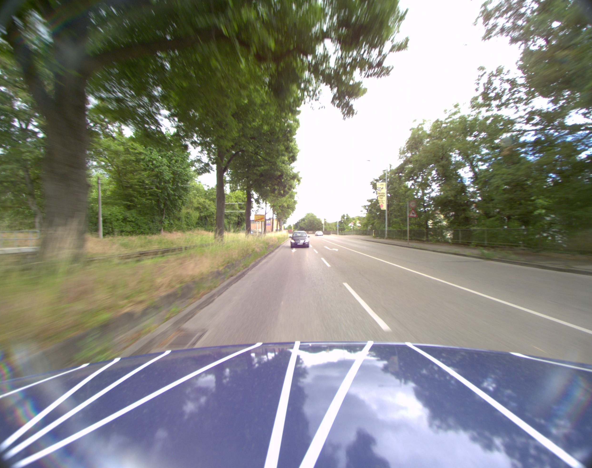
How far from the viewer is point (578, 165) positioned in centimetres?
920

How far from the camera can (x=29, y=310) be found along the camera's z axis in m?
2.63

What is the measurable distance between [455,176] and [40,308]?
68.4 ft

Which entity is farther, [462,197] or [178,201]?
[178,201]

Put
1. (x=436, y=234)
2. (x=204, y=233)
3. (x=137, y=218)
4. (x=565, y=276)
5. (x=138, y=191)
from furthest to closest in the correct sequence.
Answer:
(x=204, y=233)
(x=138, y=191)
(x=137, y=218)
(x=436, y=234)
(x=565, y=276)

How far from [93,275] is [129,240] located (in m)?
21.7

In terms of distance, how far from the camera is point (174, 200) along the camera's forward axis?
27944mm

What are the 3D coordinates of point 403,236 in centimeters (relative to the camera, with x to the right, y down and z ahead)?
(1207, 23, 2398)

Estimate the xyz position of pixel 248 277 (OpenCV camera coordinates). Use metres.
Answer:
(-1.76, 1.64, 8.07)

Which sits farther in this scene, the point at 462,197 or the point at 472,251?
the point at 462,197

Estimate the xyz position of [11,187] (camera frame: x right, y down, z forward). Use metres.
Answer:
(-21.27, -3.50, 16.35)

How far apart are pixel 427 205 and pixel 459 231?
3810 mm

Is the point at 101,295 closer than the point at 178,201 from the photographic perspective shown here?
Yes

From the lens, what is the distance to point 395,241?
23903 mm

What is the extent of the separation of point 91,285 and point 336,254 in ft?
41.8

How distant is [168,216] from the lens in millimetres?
29260

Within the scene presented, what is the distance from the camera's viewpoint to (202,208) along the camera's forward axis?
42106mm

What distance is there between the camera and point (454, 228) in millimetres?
16278

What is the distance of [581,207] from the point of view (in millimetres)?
9137

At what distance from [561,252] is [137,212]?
33445mm

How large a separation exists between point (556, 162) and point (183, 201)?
1331 inches

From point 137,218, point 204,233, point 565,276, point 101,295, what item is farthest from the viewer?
point 204,233

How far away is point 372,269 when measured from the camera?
8.71 m
